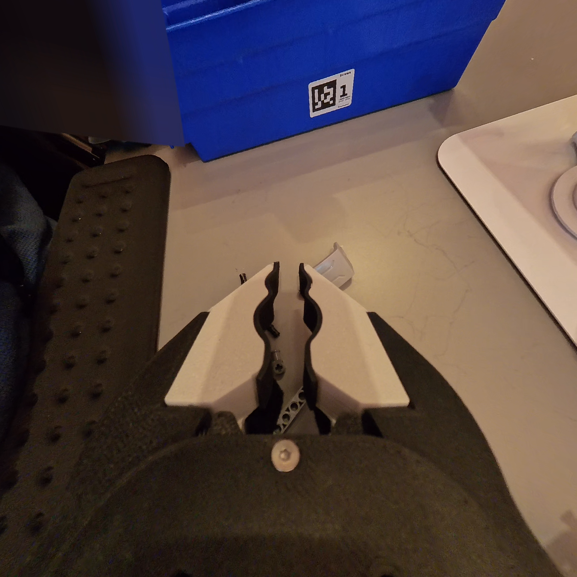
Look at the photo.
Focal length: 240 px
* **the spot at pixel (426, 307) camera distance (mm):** 169
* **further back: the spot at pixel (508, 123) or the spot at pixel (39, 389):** spot at pixel (508, 123)
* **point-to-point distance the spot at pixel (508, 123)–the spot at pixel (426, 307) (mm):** 191
